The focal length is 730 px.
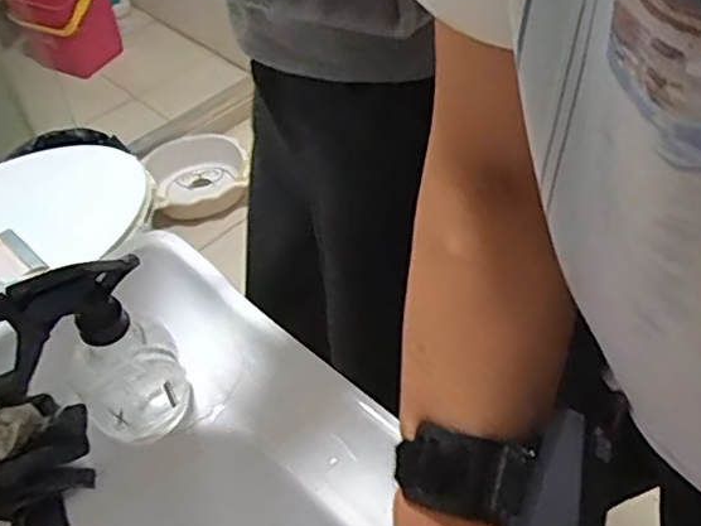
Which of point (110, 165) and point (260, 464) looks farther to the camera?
point (110, 165)

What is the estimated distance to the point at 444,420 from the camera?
0.33 metres

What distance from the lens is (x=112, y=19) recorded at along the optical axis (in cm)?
235.9

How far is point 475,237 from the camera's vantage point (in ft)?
1.06

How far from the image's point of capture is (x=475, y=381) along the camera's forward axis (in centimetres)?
32.3

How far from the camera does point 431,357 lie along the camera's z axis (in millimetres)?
330

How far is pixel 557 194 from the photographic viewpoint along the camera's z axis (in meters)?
0.27

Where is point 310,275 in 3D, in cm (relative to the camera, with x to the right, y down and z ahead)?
(-5.0, 1.6, 92.1)

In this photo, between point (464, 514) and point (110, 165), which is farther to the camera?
point (110, 165)

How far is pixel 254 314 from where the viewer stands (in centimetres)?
56.2

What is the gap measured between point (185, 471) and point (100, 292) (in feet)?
0.49

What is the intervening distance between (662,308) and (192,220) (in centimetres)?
167.4

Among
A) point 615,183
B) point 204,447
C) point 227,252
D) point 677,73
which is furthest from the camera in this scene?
point 227,252

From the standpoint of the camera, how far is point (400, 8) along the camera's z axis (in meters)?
0.43

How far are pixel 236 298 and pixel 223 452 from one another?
0.377 ft

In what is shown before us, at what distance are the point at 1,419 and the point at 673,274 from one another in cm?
41.5

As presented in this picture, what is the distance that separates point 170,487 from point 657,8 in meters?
0.44

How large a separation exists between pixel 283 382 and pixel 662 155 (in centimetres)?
38.6

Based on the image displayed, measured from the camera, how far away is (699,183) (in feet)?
0.68

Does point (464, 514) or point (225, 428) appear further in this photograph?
point (225, 428)

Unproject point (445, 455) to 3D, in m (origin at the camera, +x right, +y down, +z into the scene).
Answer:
(0.043, 0.087, 0.327)

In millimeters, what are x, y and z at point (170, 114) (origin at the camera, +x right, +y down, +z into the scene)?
(-517, -429, 2123)

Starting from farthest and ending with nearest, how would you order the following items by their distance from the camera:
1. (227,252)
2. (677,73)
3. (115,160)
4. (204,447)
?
(227,252), (115,160), (204,447), (677,73)
